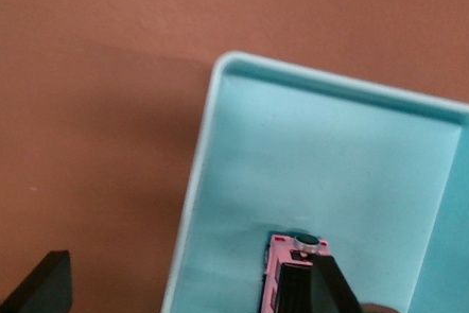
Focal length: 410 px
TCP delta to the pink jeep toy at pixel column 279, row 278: 6 centimetres right, 9 centimetres down and 15 centimetres forward
